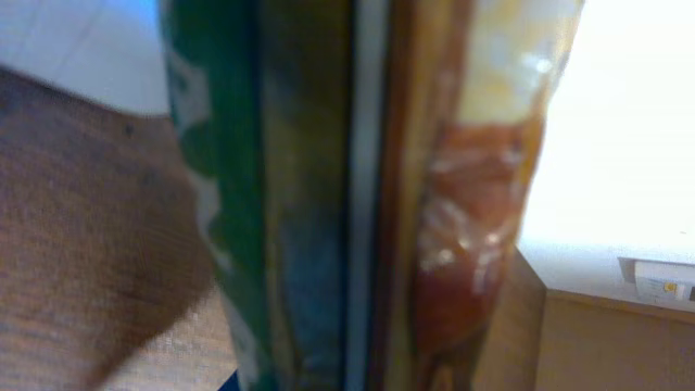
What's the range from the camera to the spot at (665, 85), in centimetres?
20.7
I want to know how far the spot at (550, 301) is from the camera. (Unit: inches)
26.4
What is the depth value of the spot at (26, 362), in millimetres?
121
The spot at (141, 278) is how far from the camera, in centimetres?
14.9
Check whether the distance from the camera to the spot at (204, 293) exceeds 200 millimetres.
No
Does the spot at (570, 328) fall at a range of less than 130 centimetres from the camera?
Yes
